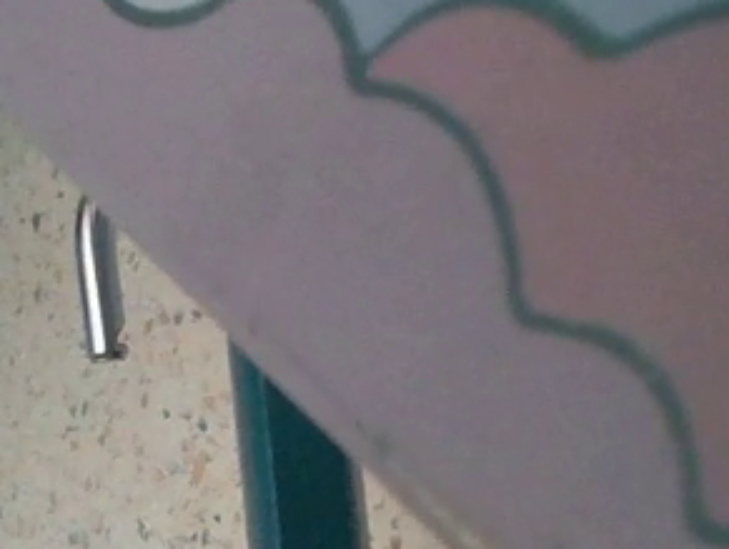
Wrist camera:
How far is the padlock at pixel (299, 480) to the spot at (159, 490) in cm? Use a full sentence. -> The distance of the padlock at pixel (299, 480) from the spot at (159, 490) is about 8.9 cm.
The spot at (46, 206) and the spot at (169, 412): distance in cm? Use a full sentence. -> The distance separating the spot at (46, 206) and the spot at (169, 412) is roughly 6.4 cm.
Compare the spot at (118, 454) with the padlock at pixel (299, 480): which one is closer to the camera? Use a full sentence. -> Measured from the camera, the closer of the spot at (118, 454) and the padlock at pixel (299, 480) is the padlock at pixel (299, 480).
